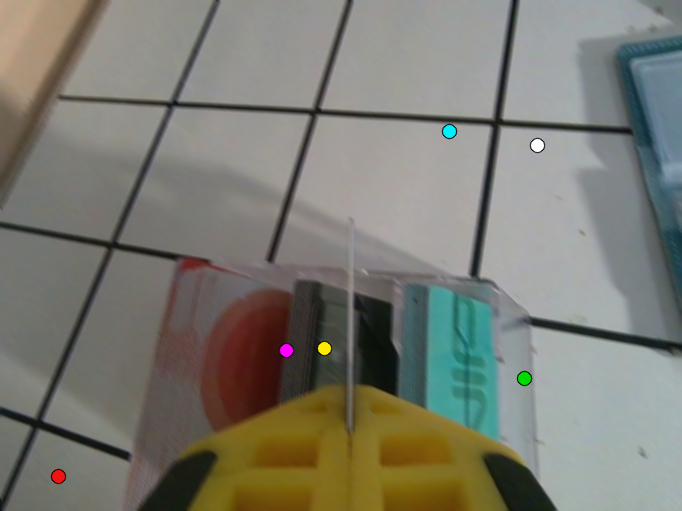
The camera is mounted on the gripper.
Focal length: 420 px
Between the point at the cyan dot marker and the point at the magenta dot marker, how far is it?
14.8 cm
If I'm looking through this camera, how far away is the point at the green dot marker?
17.2 cm
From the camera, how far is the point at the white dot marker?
20.6 cm
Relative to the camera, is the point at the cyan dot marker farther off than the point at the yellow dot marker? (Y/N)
Y
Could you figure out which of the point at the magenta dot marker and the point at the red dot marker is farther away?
the point at the red dot marker
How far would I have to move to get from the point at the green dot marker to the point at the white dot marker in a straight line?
11.2 cm
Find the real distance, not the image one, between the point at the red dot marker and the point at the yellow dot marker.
16.7 cm
